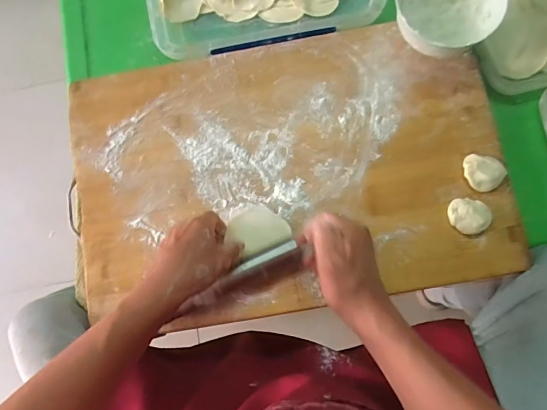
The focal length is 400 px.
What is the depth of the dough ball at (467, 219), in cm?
51.7
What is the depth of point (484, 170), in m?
0.516
